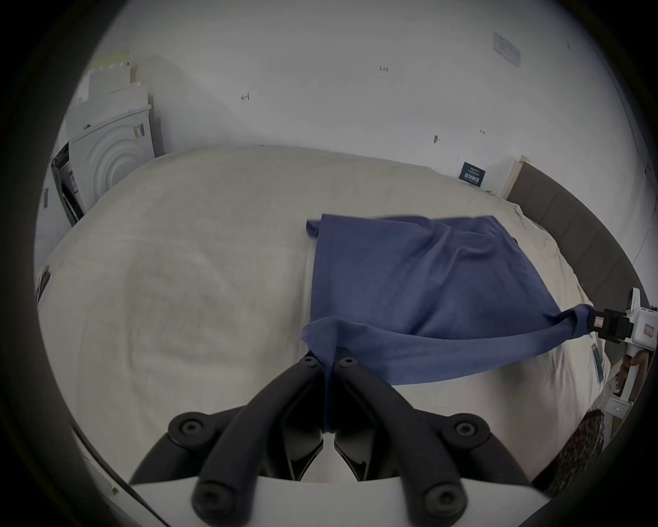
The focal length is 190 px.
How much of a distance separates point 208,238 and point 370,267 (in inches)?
9.93

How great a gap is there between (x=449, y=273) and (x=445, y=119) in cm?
94.3

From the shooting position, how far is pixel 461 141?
0.743 metres

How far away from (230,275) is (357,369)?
0.209 meters

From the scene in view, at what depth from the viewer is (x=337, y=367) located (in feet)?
0.277

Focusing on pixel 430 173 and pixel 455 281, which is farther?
pixel 430 173

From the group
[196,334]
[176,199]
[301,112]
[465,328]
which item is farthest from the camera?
[301,112]

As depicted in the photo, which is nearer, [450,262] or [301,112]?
[450,262]

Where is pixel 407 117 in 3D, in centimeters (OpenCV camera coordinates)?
(37.8, -70.6, 71.3)

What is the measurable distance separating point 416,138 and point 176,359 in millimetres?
1137

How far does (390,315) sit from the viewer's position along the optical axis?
20.1cm

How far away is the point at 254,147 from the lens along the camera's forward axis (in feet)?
2.399

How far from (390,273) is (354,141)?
0.850 meters

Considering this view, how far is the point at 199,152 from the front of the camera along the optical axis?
661 mm

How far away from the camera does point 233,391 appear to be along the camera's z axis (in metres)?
0.141

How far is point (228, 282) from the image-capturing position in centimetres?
22.4

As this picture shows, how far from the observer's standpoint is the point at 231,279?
0.229 m

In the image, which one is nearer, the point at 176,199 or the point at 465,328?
the point at 465,328

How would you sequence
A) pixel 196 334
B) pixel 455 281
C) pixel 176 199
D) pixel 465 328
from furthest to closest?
pixel 176 199 → pixel 455 281 → pixel 465 328 → pixel 196 334

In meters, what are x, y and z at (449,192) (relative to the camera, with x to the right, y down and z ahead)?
(0.448, -0.267, 0.605)

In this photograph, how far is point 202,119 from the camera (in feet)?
2.345

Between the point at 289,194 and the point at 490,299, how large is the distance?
1.401 feet

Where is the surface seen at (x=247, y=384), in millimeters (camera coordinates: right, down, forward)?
(-77, 112, 149)
